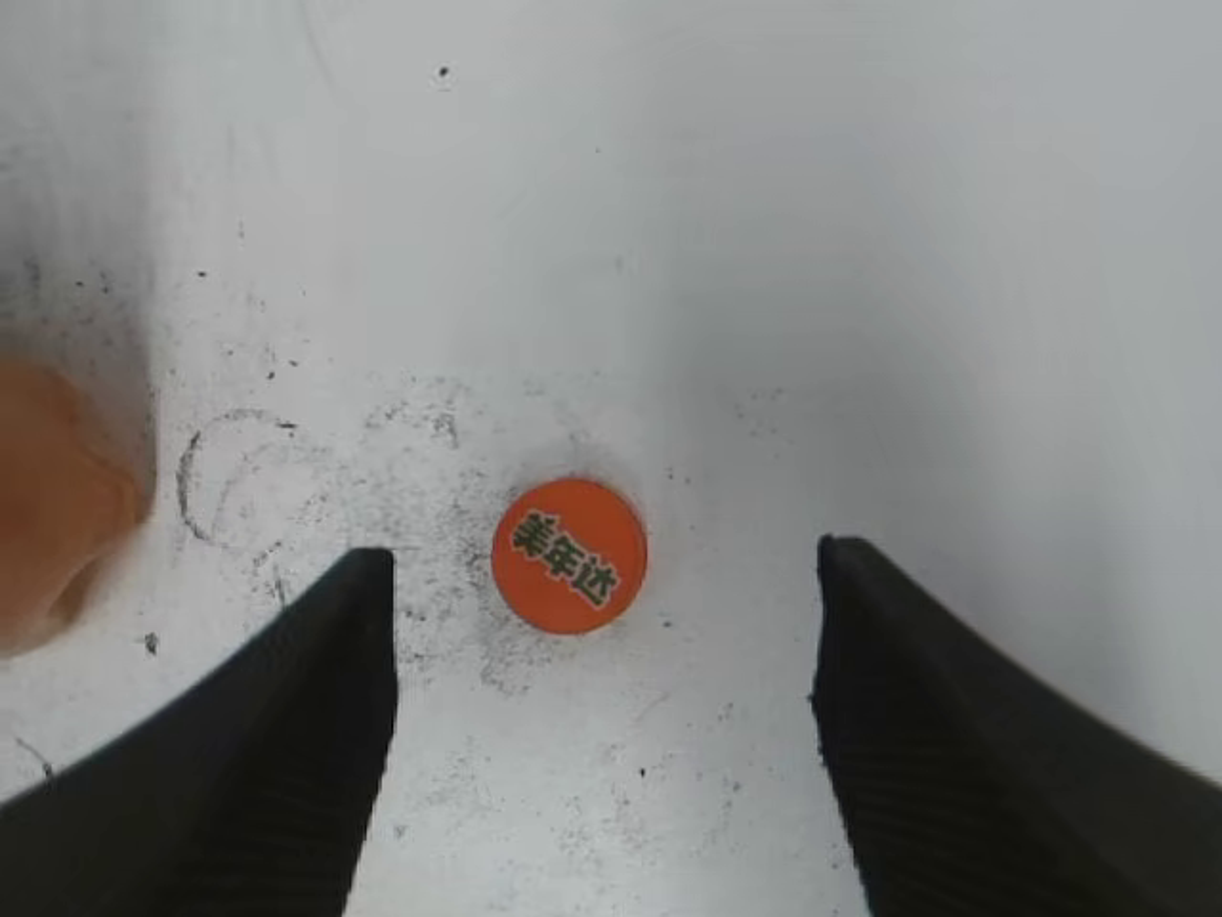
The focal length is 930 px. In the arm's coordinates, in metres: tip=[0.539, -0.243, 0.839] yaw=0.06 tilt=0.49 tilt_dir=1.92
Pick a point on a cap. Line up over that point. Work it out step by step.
Cap: pixel (569, 554)
Where the gripper would land: (645, 570)
Error right in the picture: about -0.013 m
Error up in the picture: about 0.004 m
Picture right, in the arm's axes = (cos(yaw), sin(yaw)) = (cos(0.06), sin(0.06)) = (0.998, 0.060)
Picture up, in the arm's axes = (-sin(yaw), cos(yaw)) = (-0.060, 0.998)
Move = error right * picture right + error up * picture up = -0.013 * (0.998, 0.060) + 0.004 * (-0.060, 0.998) = (-0.013, 0.003) m
Goal = tip + move = (0.539, -0.243) + (-0.013, 0.003) = (0.526, -0.240) m
Distance to move = sqrt((-0.013)^2 + 0.003^2) = 0.013 m
Lined up already (within 0.02 m)? 0.013 < 0.02, so yes
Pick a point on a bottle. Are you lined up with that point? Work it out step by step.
Bottle: pixel (58, 505)
Where the gripper would land: (645, 570)
Error right in the picture: about -0.103 m
Error up in the picture: about 0.014 m
Picture right, in the arm's axes = (cos(yaw), sin(yaw)) = (cos(0.06), sin(0.06)) = (0.998, 0.060)
Picture up, in the arm's axes = (-sin(yaw), cos(yaw)) = (-0.060, 0.998)
Move = error right * picture right + error up * picture up = -0.103 * (0.998, 0.060) + 0.014 * (-0.060, 0.998) = (-0.104, 0.008) m
Goal = tip + move = (0.539, -0.243) + (-0.104, 0.008) = (0.435, -0.235) m
Distance to move = sqrt((-0.104)^2 + 0.008^2) = 0.104 m
Lined up (within 0.02 m)? 0.104 >= 0.02, so no
